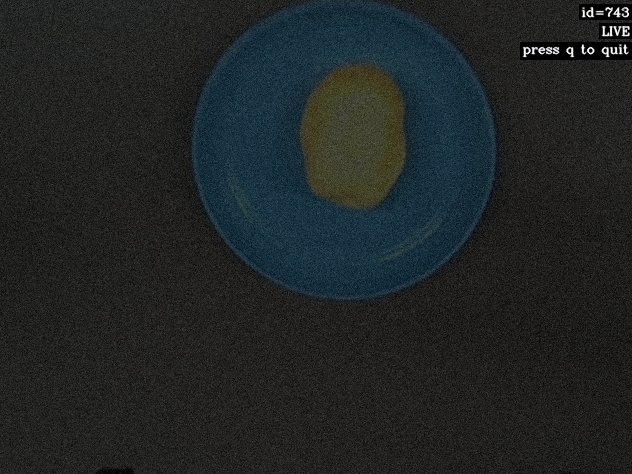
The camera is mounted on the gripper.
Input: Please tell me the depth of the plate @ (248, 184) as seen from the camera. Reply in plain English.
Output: By my estimate, the plate @ (248, 184) is 0.489m from the camera.
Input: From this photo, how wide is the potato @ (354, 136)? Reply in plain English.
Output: The physical width of the potato @ (354, 136) comes out to 0.066m.
